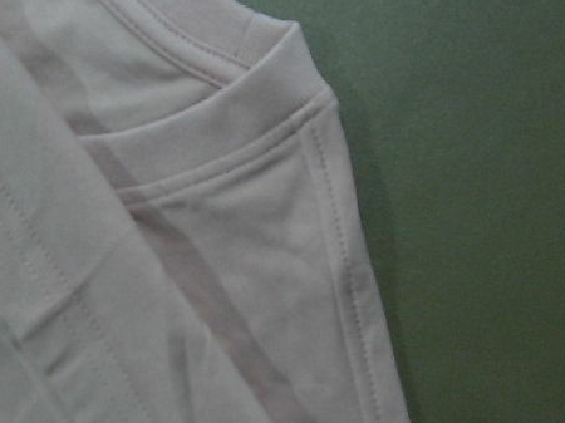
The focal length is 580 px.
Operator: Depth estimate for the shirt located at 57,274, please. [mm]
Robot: I'd estimate 159 millimetres.
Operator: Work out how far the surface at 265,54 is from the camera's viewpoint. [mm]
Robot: 160 millimetres from the camera.
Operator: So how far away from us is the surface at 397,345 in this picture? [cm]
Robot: About 15.6 centimetres.
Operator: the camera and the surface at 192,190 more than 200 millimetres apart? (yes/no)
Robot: no
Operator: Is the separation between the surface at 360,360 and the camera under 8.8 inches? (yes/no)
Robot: yes
